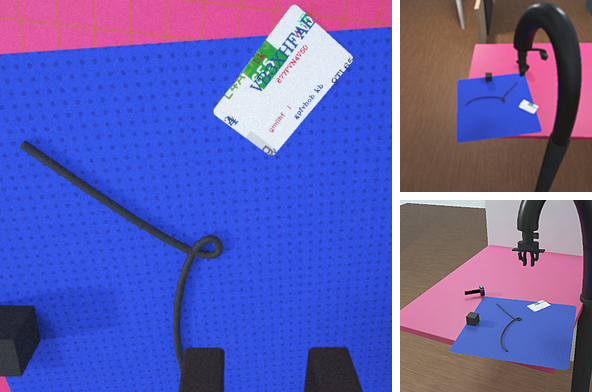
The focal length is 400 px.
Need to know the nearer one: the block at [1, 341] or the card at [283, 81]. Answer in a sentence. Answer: Pretty sure it's the card.
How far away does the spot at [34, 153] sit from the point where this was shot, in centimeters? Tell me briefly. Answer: Close to 28.9 cm.
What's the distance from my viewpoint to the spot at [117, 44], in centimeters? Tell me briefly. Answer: Approximately 26.2 cm.
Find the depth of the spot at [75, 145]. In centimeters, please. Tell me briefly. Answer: Close to 29.2 cm.
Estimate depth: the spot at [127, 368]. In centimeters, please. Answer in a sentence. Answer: The depth is 38.0 cm.
